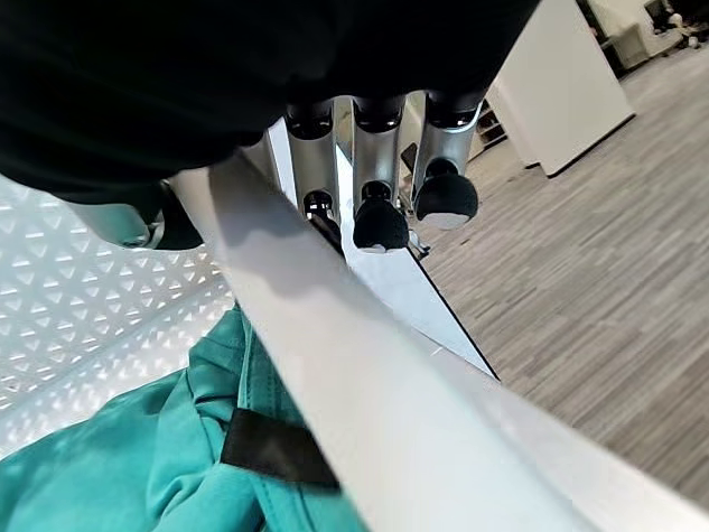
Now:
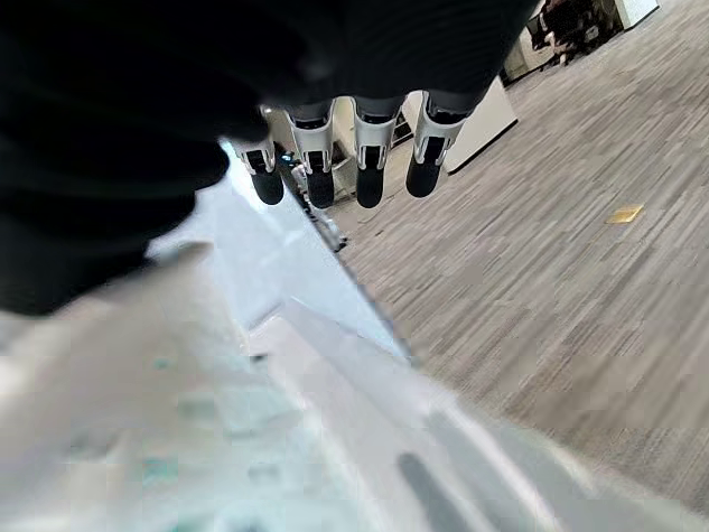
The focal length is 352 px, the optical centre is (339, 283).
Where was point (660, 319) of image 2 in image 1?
out of view
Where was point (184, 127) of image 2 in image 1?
on the gripper
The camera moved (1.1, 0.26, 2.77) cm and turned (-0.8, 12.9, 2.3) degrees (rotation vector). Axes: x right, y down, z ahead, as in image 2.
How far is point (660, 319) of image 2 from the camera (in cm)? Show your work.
Same point in image 1: out of view, so can't triangulate
Depth ≈ 83.5 cm
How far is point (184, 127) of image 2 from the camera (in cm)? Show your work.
Same point in image 1: it moves with the camera, so can't triangulate
Depth ≈ 7.8 cm
